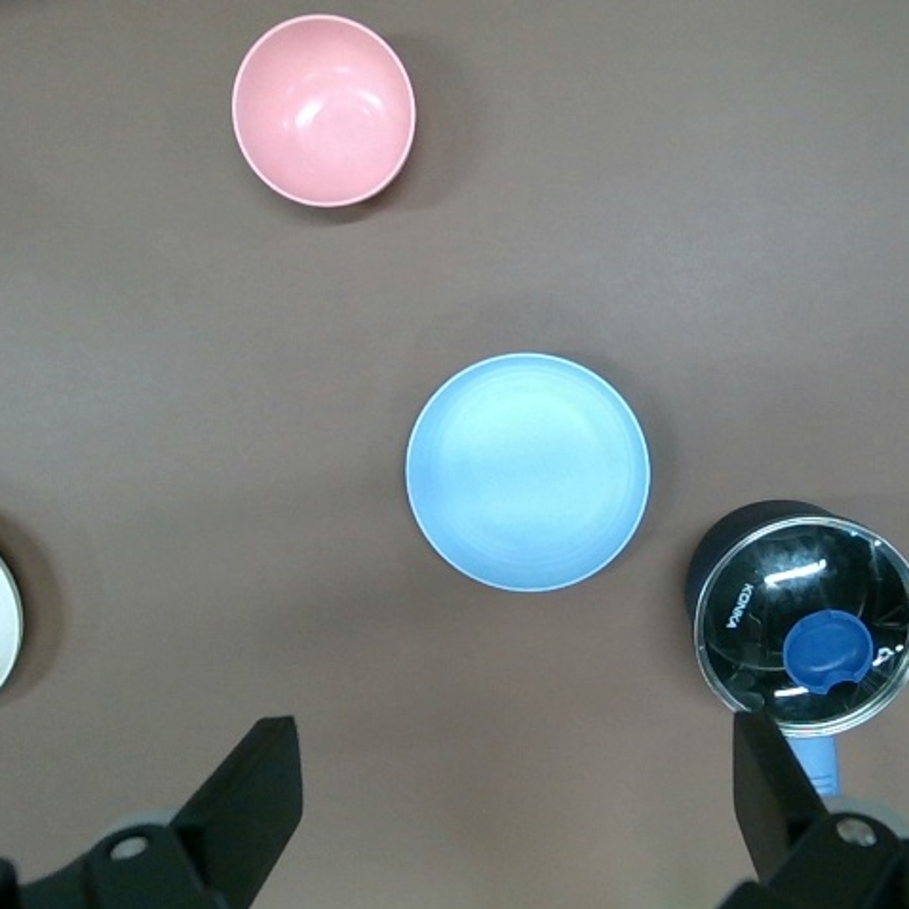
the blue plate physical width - 20.0 centimeters
